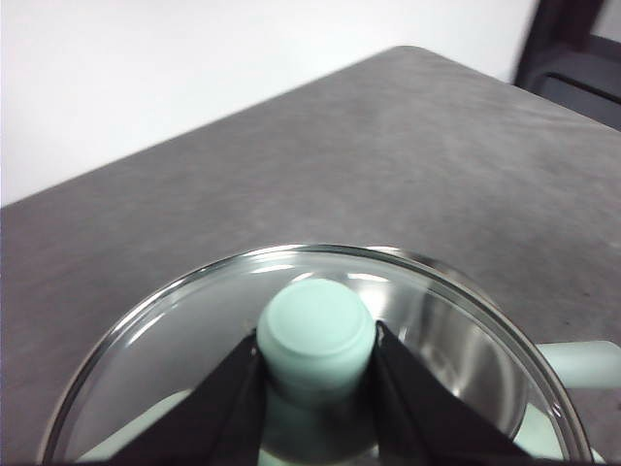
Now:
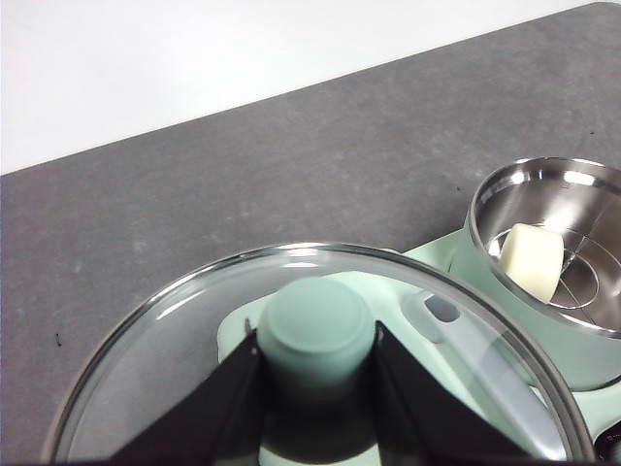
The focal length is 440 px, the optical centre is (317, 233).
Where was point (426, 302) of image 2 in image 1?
moved
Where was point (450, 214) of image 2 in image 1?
hidden
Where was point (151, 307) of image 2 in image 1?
moved
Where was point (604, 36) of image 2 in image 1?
[409, 79]
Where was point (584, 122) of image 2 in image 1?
[401, 171]
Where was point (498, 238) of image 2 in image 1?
hidden
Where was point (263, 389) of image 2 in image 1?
on the gripper
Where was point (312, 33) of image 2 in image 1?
[96, 109]
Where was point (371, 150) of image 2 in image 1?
[186, 236]
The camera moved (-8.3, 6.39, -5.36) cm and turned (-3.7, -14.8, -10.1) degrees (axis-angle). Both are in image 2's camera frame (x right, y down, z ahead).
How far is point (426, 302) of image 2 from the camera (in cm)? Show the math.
Match in image 1: it moved, so can't triangulate
Estimated depth ~ 17.1 cm
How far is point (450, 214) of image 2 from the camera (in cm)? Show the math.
Match in image 1: hidden, so can't triangulate
Estimated depth ~ 50.8 cm
